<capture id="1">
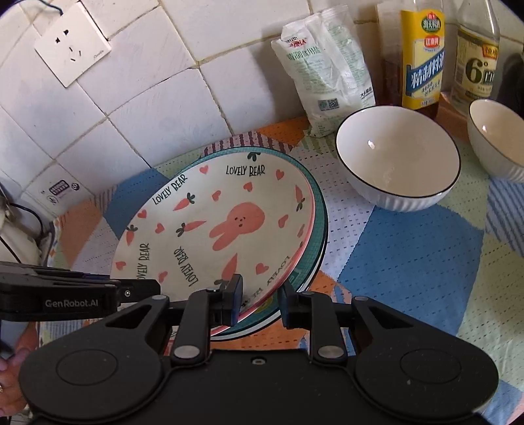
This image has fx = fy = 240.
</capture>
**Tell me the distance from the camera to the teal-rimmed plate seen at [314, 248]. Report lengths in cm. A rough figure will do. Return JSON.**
{"answer_cm": 15}

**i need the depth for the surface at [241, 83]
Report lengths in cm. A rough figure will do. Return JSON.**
{"answer_cm": 27}

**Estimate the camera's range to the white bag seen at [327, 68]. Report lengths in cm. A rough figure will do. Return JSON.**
{"answer_cm": 21}

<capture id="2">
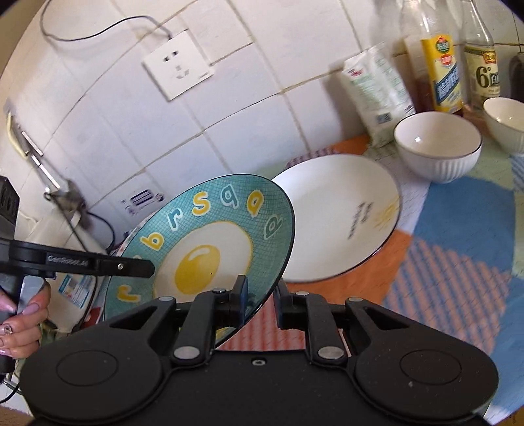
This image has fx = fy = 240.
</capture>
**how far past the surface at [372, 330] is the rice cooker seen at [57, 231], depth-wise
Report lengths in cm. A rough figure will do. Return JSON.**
{"answer_cm": 32}

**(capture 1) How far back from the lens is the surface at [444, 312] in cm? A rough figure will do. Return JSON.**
{"answer_cm": 15}

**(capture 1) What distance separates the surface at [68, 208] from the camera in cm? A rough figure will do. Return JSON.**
{"answer_cm": 41}

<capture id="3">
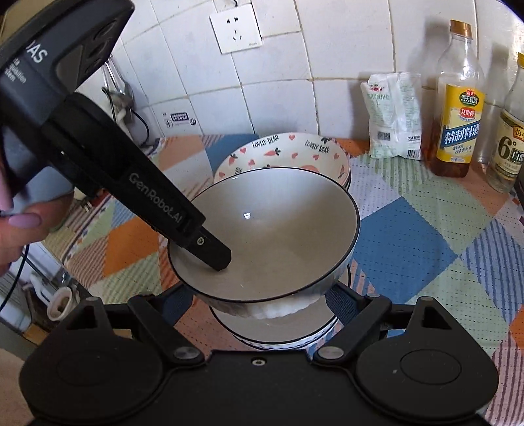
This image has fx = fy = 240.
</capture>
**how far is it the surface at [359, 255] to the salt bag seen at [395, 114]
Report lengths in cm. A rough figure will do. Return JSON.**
{"answer_cm": 23}

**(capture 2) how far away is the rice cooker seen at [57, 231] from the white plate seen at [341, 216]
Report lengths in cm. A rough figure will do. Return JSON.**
{"answer_cm": 53}

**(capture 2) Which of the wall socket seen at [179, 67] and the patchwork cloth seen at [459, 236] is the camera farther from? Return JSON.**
{"answer": "wall socket"}

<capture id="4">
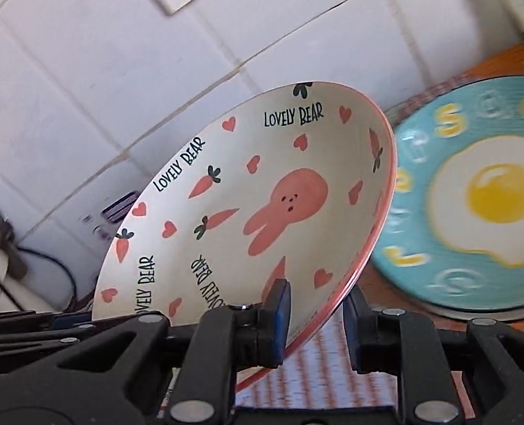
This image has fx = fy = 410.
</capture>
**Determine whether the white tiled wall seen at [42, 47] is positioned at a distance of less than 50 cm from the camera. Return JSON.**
{"answer": true}

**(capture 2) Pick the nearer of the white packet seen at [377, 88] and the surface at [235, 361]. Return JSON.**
{"answer": "surface at [235, 361]"}

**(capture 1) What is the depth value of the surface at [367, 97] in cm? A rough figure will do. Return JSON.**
{"answer_cm": 24}

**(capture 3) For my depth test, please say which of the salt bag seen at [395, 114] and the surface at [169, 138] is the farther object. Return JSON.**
{"answer": "surface at [169, 138]"}

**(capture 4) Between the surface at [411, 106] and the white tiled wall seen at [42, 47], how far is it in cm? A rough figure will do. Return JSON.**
{"answer_cm": 36}

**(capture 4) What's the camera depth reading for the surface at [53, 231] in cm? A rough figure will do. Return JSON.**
{"answer_cm": 48}

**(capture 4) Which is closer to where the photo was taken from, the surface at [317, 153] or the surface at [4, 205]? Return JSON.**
{"answer": "surface at [317, 153]"}

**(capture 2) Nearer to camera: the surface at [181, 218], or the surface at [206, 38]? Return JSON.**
{"answer": "surface at [181, 218]"}

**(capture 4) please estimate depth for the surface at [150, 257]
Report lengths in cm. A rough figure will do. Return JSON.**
{"answer_cm": 23}

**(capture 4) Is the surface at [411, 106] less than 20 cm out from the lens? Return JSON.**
{"answer": false}

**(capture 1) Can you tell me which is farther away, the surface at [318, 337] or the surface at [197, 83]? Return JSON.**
{"answer": "surface at [197, 83]"}

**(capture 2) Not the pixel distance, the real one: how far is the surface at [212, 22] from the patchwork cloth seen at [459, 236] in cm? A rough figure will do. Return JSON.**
{"answer_cm": 42}

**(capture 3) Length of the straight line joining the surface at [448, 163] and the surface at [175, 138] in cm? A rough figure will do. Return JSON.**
{"answer_cm": 65}

